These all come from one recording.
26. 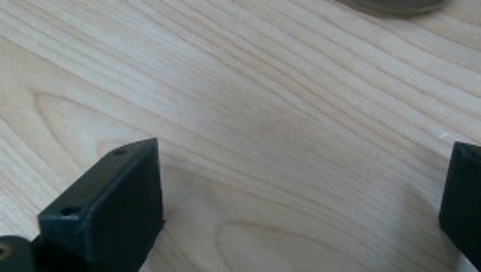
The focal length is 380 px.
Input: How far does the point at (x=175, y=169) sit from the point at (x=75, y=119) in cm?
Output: 3.7
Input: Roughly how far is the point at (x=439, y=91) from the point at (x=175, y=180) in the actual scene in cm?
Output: 8.8
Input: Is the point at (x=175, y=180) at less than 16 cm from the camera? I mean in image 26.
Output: yes
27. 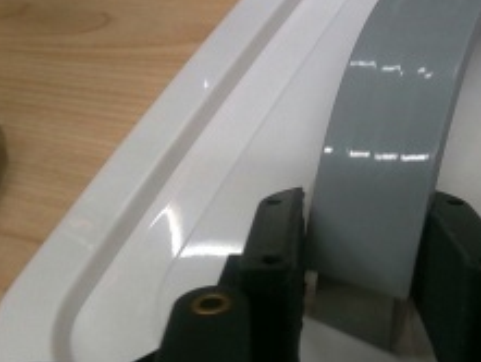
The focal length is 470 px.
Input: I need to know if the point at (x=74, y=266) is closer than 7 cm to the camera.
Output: no
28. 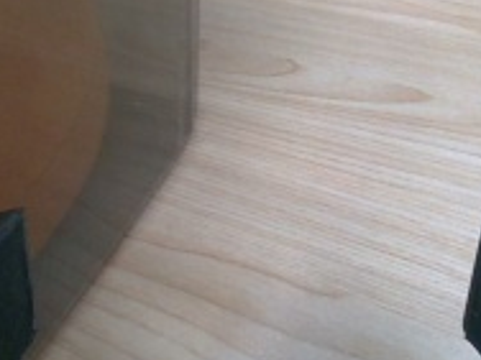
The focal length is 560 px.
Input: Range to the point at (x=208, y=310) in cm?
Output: 15.3
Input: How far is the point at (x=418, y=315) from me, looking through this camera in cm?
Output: 15.2
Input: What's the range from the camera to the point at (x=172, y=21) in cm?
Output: 16.5
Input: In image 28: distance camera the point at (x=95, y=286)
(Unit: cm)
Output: 15.8
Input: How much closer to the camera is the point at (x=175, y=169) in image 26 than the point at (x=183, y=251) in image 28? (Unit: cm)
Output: 5.6
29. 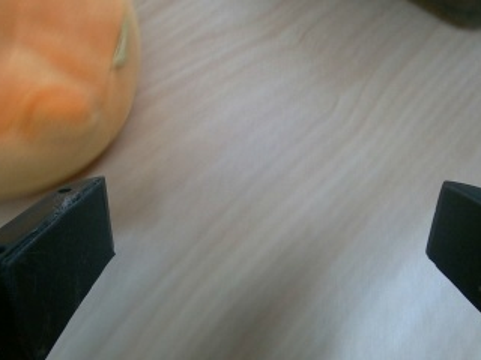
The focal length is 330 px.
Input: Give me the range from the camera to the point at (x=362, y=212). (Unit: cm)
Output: 16.4
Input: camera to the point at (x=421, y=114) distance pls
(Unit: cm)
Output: 18.8
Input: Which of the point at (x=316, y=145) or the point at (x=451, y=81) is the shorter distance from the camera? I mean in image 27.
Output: point at (x=451, y=81)
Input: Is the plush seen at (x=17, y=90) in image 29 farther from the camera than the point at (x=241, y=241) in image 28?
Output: no
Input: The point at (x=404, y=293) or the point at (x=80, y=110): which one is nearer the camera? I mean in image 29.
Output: point at (x=80, y=110)
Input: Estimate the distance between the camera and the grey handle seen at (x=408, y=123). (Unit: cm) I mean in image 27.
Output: 8.4
